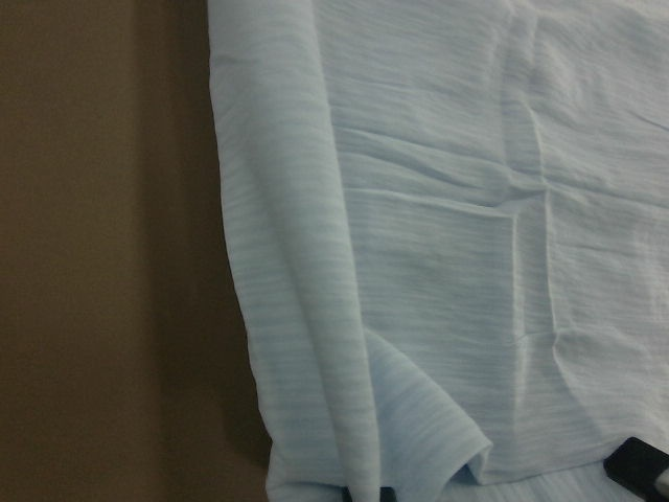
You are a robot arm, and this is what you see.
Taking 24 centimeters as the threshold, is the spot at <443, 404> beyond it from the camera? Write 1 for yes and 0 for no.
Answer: 0
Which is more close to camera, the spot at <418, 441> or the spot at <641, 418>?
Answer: the spot at <418, 441>
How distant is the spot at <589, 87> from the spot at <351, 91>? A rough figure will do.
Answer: 16 centimeters
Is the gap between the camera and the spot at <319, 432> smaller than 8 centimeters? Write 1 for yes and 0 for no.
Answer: 0
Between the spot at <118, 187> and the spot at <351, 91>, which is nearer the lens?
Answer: the spot at <118, 187>
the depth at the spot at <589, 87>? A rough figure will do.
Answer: 30 centimeters
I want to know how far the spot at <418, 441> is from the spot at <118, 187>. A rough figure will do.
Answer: 14 centimeters
